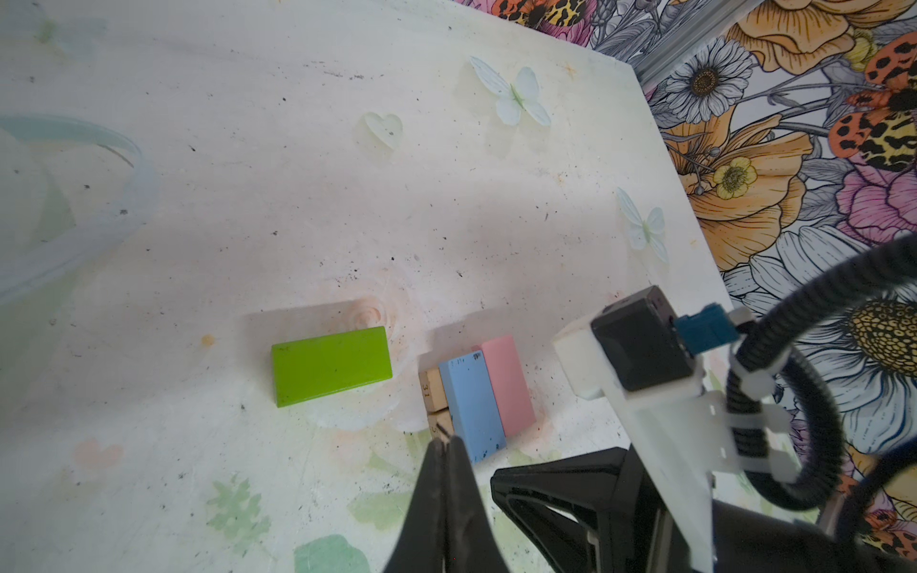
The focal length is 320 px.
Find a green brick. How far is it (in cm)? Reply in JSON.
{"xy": [326, 365], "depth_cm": 17.2}
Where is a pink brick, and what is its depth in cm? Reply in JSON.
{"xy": [501, 356], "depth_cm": 22.9}
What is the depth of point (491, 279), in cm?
28.1
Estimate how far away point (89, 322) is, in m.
0.155
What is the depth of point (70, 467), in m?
0.140
